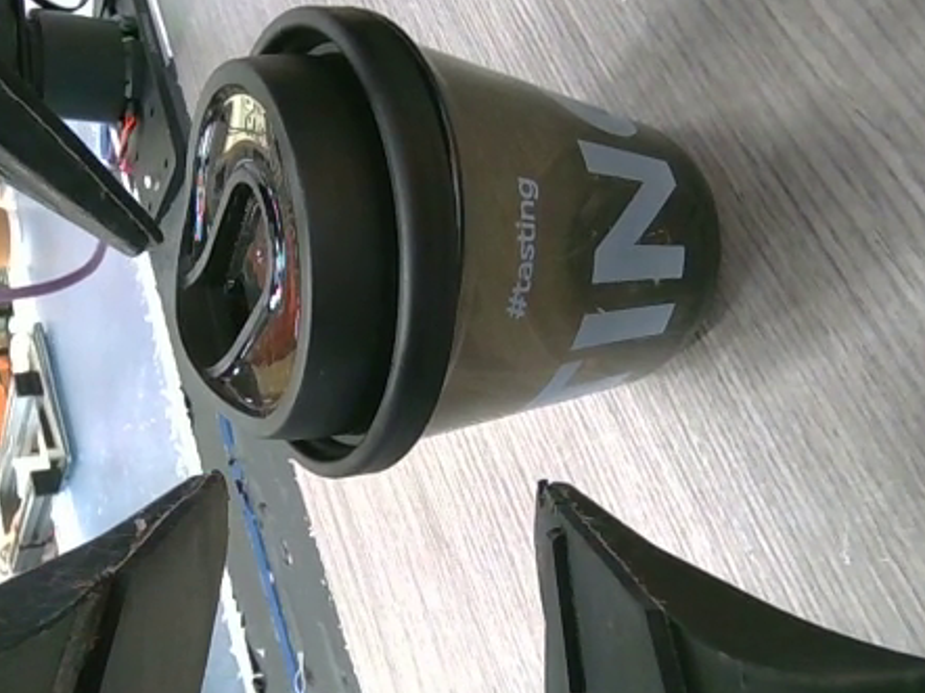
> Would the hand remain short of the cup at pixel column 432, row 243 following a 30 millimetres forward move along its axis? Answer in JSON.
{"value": false}
